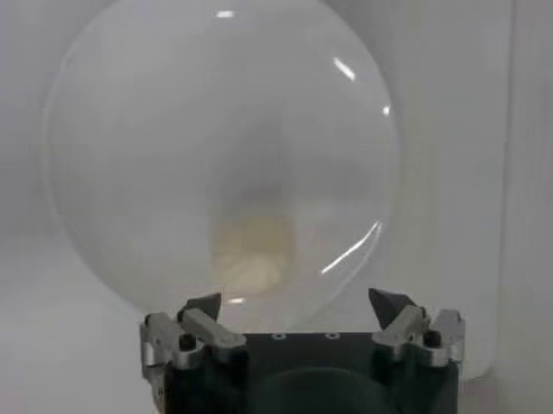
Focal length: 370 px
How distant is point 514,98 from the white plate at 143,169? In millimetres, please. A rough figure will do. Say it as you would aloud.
four hundred fifteen millimetres
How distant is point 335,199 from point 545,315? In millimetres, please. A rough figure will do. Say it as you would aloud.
two hundred seventy millimetres
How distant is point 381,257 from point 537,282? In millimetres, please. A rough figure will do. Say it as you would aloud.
one hundred eighty-two millimetres
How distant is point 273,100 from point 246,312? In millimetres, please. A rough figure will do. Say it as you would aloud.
one hundred ninety-nine millimetres
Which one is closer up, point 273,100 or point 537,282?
point 273,100
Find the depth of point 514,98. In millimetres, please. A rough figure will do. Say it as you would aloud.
four hundred twenty-eight millimetres
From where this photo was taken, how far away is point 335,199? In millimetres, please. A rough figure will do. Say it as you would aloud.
three hundred seventy-three millimetres
